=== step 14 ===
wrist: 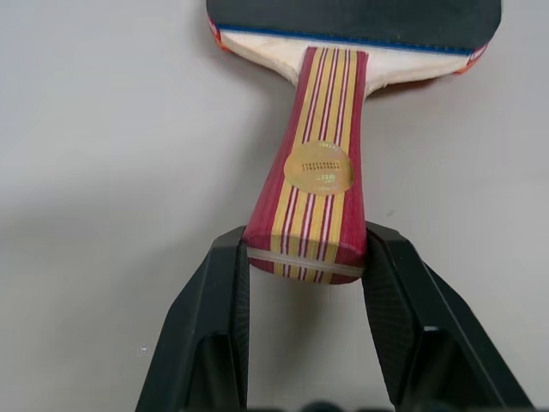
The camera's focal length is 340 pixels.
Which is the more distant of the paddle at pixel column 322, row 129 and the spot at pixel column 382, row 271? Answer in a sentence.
Out of the paddle at pixel column 322, row 129 and the spot at pixel column 382, row 271, the one further from the camera is the paddle at pixel column 322, row 129.
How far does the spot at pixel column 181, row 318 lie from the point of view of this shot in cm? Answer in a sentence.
From the lens, the spot at pixel column 181, row 318 is about 6.4 cm away.
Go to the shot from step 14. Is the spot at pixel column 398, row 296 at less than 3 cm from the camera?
no
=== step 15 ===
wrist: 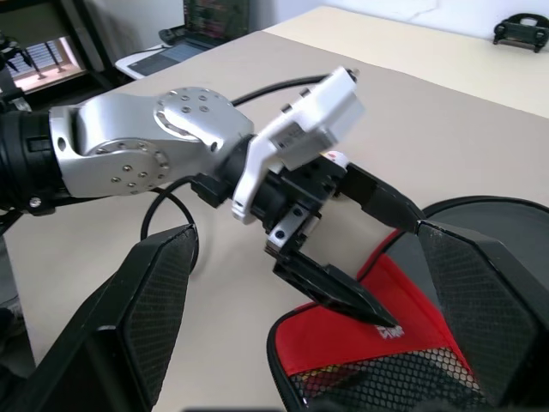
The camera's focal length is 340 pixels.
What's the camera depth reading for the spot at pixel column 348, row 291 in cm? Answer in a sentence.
The distance from the camera to the spot at pixel column 348, row 291 comes out to 20.0 cm.
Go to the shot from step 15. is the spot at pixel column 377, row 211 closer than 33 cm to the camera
yes
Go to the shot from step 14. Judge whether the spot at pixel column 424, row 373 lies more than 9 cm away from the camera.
no
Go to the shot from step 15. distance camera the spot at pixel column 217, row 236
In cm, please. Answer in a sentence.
The depth of the spot at pixel column 217, row 236 is 33.4 cm.
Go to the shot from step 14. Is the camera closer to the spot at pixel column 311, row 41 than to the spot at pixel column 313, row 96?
no
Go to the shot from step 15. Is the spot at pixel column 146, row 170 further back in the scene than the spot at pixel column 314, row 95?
yes
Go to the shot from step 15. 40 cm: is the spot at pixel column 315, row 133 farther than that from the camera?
no
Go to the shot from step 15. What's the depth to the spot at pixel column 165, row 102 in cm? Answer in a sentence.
The spot at pixel column 165, row 102 sits 22.9 cm from the camera.
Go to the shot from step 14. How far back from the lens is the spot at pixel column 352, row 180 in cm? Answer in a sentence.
The camera depth at the spot at pixel column 352, row 180 is 9.3 cm.
